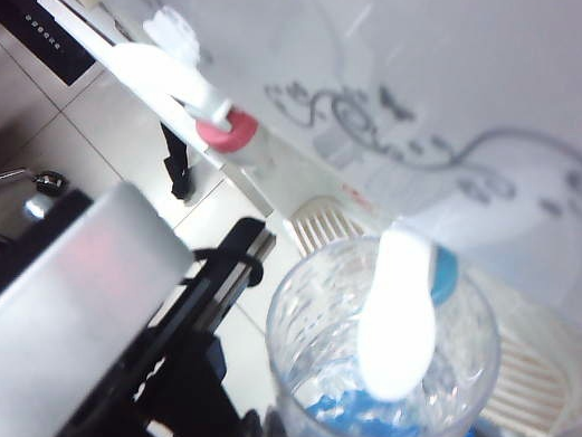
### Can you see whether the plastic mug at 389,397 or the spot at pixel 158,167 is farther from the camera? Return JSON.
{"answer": "spot at pixel 158,167"}

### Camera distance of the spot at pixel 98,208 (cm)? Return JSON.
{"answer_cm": 9.7}

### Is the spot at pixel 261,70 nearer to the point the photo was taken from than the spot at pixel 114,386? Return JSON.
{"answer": true}

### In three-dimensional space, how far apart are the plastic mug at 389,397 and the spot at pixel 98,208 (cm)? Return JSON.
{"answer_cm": 7.9}

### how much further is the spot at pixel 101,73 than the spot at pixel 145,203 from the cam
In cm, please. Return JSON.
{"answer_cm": 146.2}

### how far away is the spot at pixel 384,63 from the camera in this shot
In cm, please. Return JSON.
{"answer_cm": 7.4}

